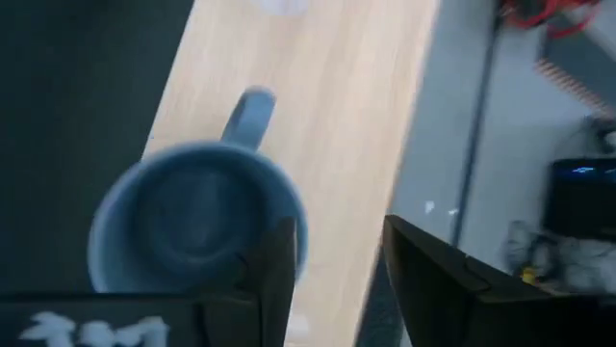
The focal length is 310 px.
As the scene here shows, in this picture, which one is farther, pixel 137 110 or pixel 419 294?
pixel 137 110

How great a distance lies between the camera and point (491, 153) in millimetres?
1707

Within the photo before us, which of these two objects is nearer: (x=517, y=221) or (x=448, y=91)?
(x=448, y=91)

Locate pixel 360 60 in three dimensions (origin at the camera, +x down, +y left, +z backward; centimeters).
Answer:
(-9.5, -4.3, -26.0)

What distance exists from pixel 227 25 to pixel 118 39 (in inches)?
6.99

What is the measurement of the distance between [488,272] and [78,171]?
1.186ft

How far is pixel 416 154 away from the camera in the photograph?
1.50m

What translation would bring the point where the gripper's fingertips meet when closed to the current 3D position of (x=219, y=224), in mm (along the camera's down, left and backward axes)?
(15, 70, -96)

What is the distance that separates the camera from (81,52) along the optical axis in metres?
0.30

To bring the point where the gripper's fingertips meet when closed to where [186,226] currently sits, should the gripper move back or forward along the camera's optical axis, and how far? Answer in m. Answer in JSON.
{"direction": "forward", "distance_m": 0.091}

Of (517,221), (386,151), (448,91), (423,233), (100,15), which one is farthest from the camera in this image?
(517,221)

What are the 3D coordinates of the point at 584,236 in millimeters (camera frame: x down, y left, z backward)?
(349, -1523, -1701)

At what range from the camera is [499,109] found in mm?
1724

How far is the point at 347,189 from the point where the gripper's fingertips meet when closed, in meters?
0.15

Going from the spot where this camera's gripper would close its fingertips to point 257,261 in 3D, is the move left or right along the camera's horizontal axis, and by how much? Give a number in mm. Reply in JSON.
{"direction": "left", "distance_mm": 22}

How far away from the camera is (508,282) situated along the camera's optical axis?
6.1 cm

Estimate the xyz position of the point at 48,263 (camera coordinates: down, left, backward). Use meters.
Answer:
(0.087, 0.254, -0.299)

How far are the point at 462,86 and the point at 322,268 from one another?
1.66 m

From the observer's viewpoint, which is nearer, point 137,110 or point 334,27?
point 334,27

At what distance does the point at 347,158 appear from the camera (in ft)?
0.84

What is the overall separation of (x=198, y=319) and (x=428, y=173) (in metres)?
1.61

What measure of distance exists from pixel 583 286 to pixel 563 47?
1385mm

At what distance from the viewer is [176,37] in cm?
33.5

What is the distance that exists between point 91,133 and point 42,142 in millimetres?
41

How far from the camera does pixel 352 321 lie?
0.843 feet

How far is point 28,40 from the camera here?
289mm

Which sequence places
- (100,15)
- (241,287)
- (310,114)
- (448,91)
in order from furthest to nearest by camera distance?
(448,91) → (100,15) → (310,114) → (241,287)
